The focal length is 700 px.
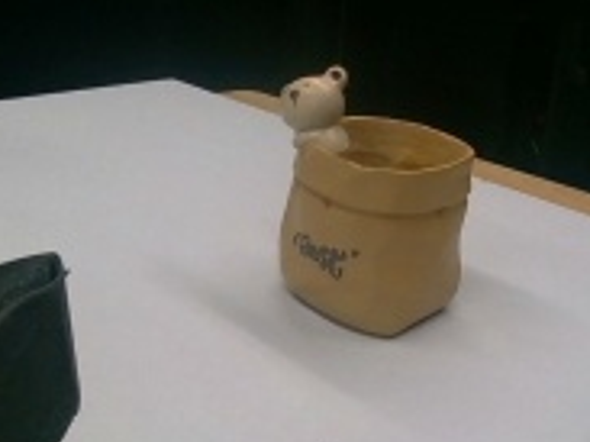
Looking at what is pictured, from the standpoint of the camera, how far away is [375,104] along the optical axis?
1.635 meters

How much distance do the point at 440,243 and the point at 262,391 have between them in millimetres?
96

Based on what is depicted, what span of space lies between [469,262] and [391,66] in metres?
1.265

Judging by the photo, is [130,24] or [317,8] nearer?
[130,24]

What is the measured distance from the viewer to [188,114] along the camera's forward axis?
638mm

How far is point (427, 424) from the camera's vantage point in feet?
0.826

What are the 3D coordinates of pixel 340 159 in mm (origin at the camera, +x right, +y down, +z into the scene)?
(19, -25, 283)

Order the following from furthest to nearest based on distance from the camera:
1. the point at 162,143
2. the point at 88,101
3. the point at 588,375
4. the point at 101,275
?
1. the point at 88,101
2. the point at 162,143
3. the point at 101,275
4. the point at 588,375

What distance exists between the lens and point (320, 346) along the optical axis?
296 millimetres

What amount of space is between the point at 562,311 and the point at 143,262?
0.210 metres

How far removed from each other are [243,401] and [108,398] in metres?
0.049

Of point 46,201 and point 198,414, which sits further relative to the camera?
point 46,201

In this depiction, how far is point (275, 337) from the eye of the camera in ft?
0.993

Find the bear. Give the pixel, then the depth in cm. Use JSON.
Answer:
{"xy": [317, 111], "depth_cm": 29.3}

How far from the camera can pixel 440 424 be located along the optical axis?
252mm

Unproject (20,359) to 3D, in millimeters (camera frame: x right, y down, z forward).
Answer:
(-29, 15, 78)

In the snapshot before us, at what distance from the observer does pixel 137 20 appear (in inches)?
58.50

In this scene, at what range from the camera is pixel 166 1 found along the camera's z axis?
1.514m
